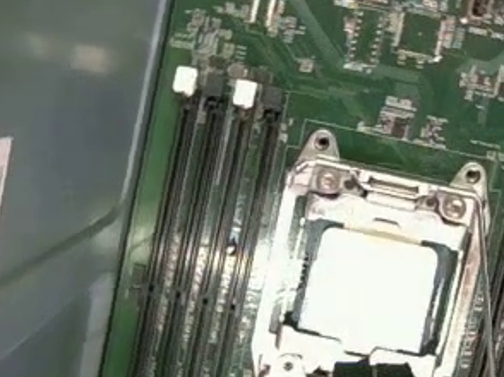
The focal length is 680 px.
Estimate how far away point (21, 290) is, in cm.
17.4
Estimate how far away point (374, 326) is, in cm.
24.9
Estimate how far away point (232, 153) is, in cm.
24.9
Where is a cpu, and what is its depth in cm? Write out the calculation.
Location: (369, 287)
Edge pixels: (307, 280), (431, 308)
Span in the image = sqrt((431 - 307)^2 + (308 - 280)^2) = 127 px
Real span: about 4.7 cm
Distance = focal length * real span / span in the image = 680 * 4.7 / 127 = 25.2 cm
